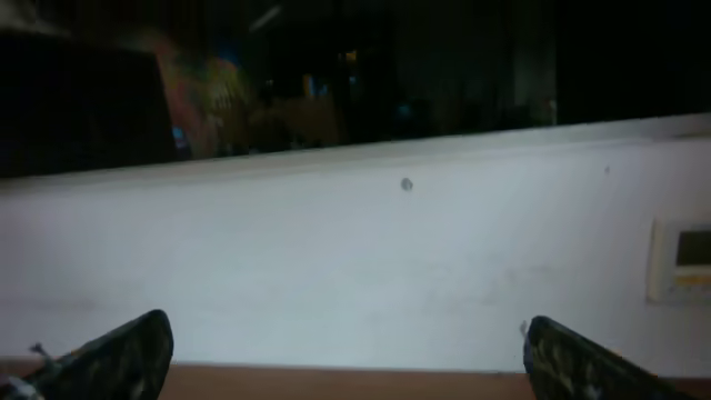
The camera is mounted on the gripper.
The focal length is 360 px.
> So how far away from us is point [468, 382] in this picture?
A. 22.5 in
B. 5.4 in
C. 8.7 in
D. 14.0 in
A
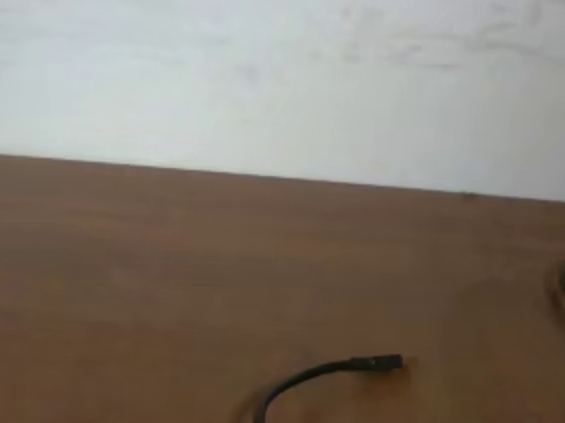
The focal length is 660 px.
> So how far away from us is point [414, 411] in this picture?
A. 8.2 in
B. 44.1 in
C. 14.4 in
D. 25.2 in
C
